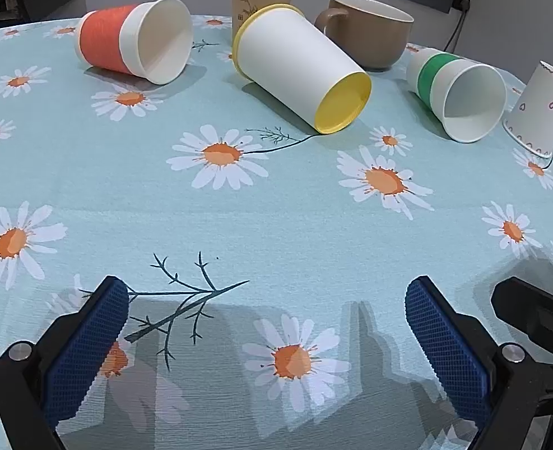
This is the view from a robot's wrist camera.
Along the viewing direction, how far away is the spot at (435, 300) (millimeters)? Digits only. 96
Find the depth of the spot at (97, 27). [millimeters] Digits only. 216
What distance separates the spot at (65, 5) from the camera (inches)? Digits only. 27.6
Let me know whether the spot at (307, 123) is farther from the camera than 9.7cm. yep
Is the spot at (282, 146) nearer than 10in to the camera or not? yep
